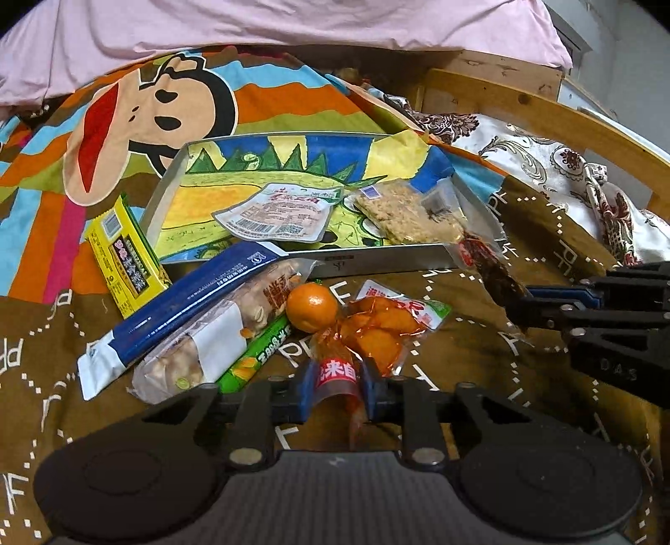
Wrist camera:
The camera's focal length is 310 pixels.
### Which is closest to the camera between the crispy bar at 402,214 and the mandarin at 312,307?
The mandarin.

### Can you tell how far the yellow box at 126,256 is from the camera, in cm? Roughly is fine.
20 cm.

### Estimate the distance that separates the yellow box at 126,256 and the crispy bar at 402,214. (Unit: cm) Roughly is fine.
26 cm.

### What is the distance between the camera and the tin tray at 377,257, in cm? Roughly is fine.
25 cm.

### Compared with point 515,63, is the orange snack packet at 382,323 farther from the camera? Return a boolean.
False

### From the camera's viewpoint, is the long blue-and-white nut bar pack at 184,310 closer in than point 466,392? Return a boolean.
False

